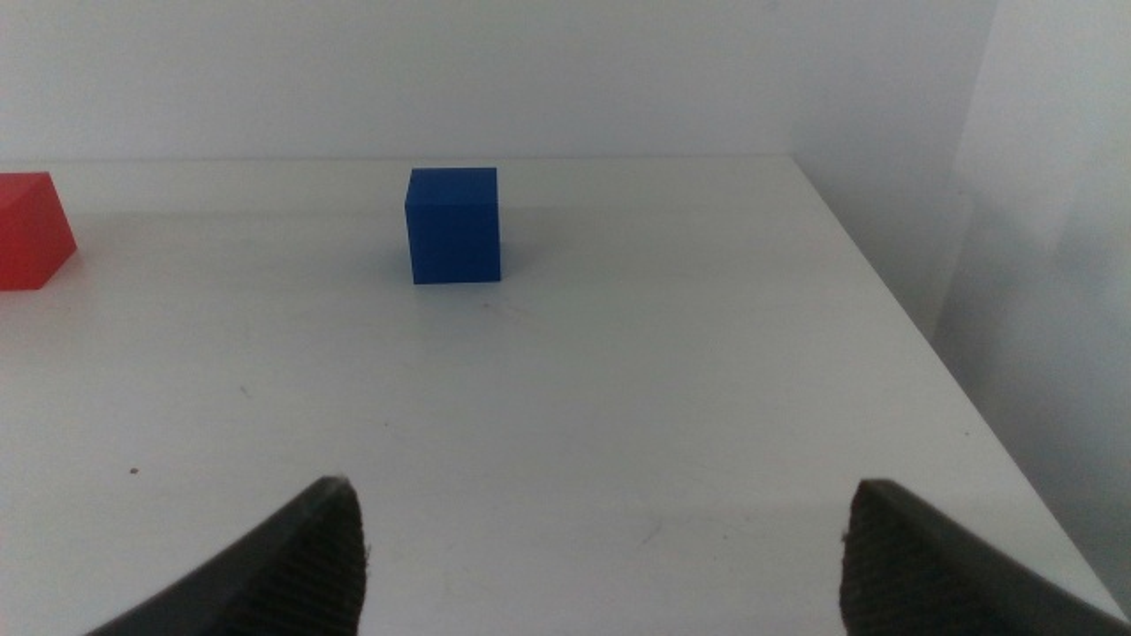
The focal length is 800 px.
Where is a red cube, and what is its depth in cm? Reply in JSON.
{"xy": [37, 239], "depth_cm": 46.7}
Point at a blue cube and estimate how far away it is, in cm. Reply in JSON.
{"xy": [453, 193], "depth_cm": 45.3}
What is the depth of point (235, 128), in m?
0.63
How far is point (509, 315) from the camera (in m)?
0.45
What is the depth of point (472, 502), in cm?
32.4
